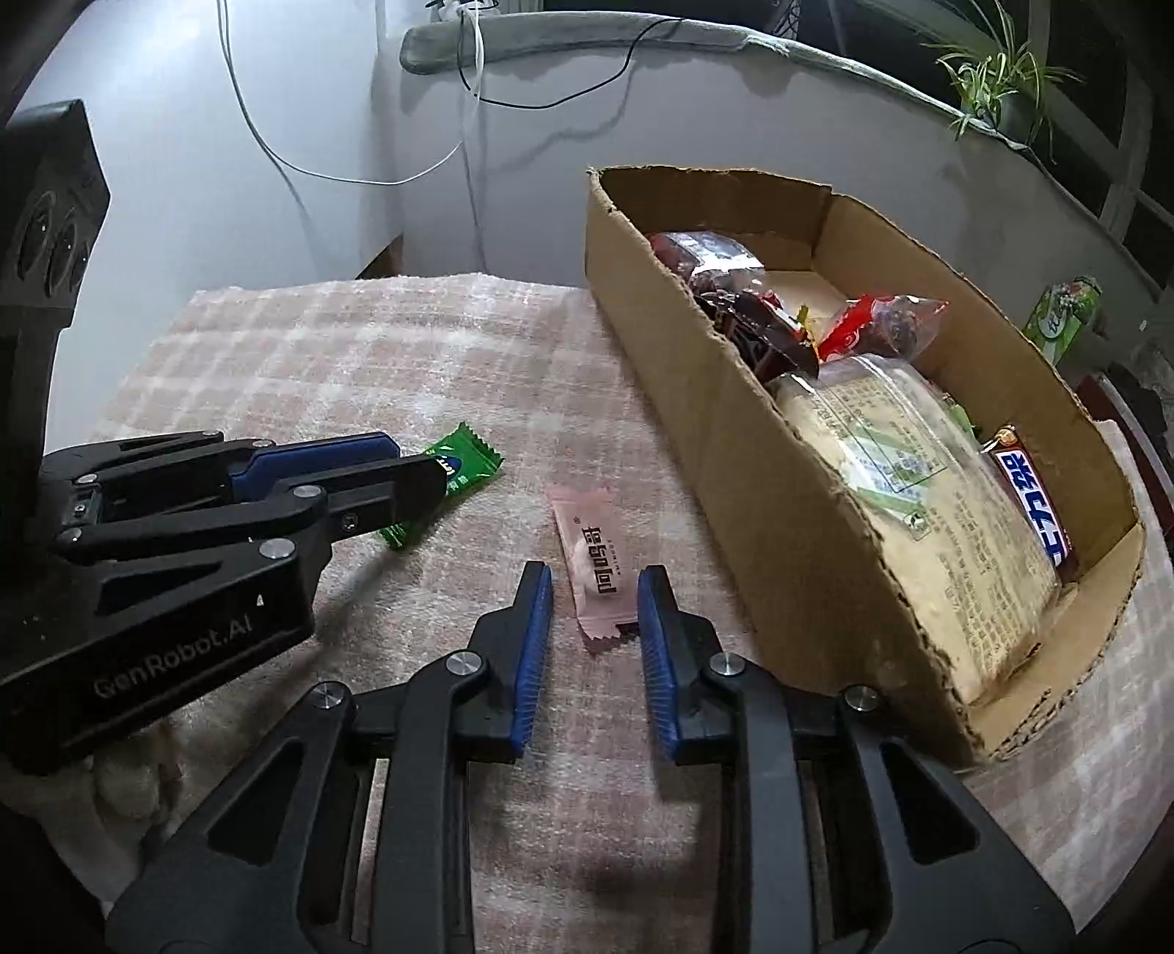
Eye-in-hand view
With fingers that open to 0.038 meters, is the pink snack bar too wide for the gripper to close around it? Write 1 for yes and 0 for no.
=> 0
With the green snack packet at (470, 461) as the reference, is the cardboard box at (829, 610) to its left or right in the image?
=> right
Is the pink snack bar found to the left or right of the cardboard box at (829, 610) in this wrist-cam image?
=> left
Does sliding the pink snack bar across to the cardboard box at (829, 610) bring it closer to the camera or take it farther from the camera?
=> closer
